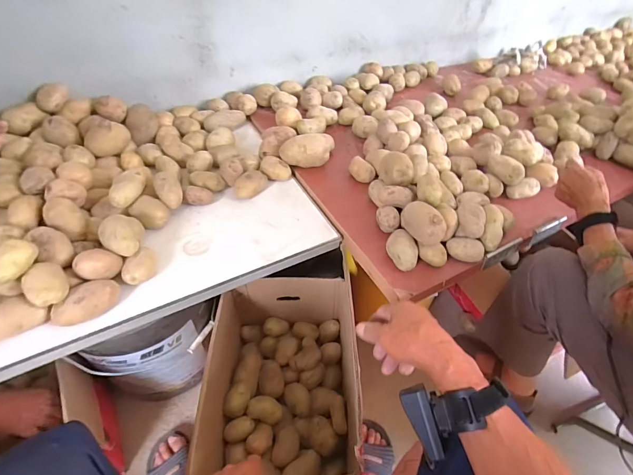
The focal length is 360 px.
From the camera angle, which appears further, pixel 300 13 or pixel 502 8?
pixel 502 8

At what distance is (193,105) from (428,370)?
0.910 metres

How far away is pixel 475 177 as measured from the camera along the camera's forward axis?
75.4 cm

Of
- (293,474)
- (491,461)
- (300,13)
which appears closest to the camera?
(491,461)

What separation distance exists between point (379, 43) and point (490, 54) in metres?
0.530

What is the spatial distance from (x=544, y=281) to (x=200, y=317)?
67.7 centimetres

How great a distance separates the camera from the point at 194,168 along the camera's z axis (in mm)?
798

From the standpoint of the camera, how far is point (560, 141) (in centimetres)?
89.8

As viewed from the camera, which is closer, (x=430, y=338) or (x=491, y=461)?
(x=491, y=461)

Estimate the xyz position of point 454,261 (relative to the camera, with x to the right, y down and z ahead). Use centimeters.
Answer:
(26.0, 4.6, 65.7)

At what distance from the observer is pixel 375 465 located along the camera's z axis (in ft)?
2.406

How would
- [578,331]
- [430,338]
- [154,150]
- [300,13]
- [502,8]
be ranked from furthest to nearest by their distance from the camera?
[502,8], [300,13], [154,150], [578,331], [430,338]

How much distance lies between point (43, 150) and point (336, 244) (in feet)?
1.914

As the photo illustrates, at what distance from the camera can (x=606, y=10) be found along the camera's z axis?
4.850 ft

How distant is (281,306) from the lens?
0.897 m

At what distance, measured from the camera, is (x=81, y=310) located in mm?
573

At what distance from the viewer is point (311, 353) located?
2.785ft

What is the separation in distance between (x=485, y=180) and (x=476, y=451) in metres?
0.565

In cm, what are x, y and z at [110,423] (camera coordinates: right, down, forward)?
(-43.0, 39.4, 80.4)

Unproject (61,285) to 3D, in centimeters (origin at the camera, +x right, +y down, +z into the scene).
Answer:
(-36.3, 6.9, 55.3)

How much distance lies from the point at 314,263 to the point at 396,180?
51.3 cm

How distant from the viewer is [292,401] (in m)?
0.813

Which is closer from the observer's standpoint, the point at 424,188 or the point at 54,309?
the point at 54,309
